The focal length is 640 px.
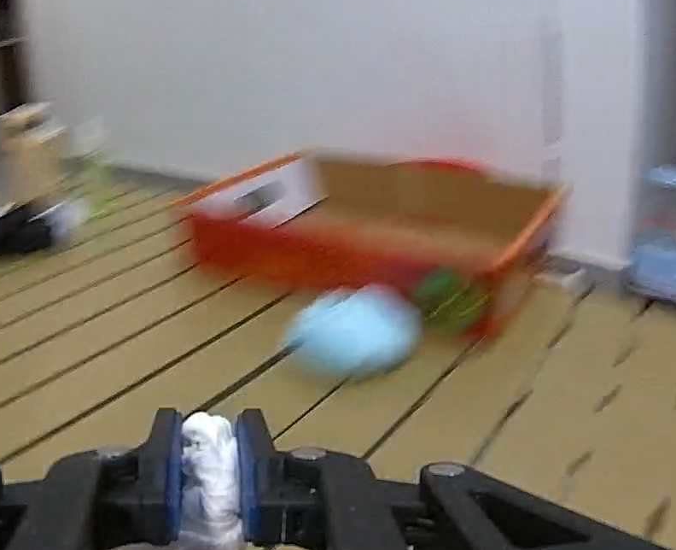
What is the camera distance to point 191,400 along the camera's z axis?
0.429m

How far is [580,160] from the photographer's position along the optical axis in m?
1.584

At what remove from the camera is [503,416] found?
41.4cm

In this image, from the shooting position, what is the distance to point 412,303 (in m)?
0.504

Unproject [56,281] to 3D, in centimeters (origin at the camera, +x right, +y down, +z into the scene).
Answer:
(-29.3, 0.7, 61.9)

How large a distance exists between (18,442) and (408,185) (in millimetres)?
508

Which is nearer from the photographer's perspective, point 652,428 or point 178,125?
point 652,428

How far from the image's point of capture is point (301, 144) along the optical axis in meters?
2.085

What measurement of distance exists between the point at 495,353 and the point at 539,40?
4.309ft

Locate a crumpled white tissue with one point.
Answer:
[206,492]

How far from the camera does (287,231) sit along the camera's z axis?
54.7cm

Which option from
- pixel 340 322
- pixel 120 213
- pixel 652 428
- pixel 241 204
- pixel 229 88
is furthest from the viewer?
pixel 229 88

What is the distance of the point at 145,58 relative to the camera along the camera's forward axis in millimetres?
2387

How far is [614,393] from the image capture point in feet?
1.409

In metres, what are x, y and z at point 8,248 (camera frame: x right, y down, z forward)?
(-0.386, -0.032, 0.677)

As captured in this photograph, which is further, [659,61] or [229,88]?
[229,88]

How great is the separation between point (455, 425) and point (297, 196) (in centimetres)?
44.6

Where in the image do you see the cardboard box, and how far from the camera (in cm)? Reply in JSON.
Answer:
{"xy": [377, 221], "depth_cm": 75.8}

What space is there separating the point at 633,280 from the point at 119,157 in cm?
216.4
